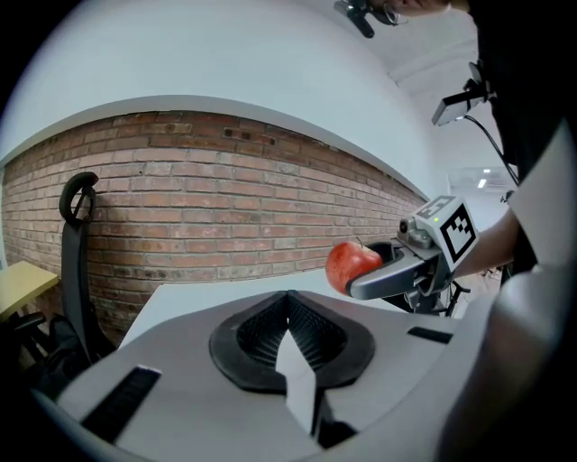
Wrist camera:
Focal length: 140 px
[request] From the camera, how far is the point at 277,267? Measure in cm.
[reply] About 63.0 centimeters.
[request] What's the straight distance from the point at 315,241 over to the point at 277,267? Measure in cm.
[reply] approx 24.1 centimeters
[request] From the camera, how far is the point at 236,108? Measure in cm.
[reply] Around 38.4 centimeters.
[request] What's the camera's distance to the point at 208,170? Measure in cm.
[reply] Its depth is about 46.1 centimeters.
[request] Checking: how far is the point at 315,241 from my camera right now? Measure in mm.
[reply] Depth: 710 millimeters.
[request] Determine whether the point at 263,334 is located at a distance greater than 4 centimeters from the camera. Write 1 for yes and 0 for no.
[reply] 1
